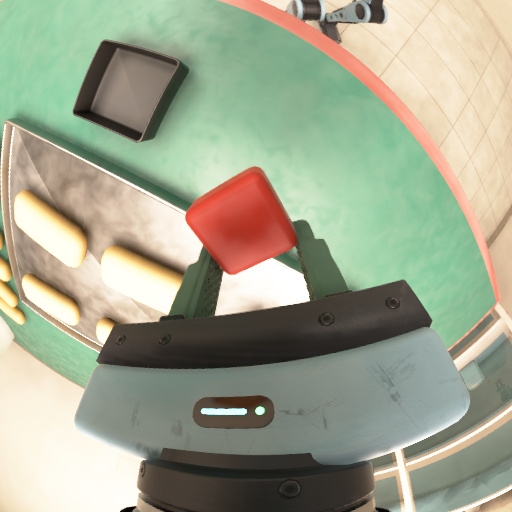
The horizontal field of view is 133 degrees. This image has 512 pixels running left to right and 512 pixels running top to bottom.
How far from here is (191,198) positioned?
32.2 centimetres

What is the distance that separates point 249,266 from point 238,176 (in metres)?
0.052

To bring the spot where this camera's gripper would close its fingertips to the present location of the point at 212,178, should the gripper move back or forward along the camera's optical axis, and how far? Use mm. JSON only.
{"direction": "forward", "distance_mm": 153}

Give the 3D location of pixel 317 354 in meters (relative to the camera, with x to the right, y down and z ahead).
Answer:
(0.015, 0.024, 0.049)

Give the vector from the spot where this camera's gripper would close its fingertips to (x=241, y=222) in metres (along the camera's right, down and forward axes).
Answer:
(-0.009, -0.007, -0.038)

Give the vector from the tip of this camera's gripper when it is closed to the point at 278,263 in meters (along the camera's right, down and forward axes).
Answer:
(0.034, 0.022, 0.193)

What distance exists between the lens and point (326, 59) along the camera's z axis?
205mm

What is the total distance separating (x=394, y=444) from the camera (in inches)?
1.02

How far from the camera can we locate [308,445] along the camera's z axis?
1.21 inches

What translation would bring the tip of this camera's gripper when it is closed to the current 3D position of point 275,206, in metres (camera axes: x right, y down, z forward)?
(0.009, -0.015, -0.042)

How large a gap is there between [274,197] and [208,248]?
4.7 centimetres

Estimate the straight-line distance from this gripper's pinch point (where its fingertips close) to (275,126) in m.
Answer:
0.201

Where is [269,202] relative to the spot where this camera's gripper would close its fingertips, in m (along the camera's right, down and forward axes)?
(0.006, -0.017, -0.044)

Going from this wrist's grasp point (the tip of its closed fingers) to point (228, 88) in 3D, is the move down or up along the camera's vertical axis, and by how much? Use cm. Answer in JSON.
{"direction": "up", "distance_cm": 21.3}

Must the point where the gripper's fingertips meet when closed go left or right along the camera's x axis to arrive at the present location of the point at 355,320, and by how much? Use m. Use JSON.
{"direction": "right", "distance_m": 0.026}

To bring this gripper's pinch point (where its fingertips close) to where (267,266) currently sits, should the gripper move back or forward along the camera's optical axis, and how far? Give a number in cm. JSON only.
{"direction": "forward", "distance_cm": 22.9}

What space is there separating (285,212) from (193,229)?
0.052 m

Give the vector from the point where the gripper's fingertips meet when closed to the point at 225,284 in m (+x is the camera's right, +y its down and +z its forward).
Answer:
(-0.057, 0.063, 0.251)

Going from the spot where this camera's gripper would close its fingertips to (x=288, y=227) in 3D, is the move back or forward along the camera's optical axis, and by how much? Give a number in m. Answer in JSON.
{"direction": "back", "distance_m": 0.035}

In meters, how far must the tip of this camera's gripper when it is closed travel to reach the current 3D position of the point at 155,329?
0.098
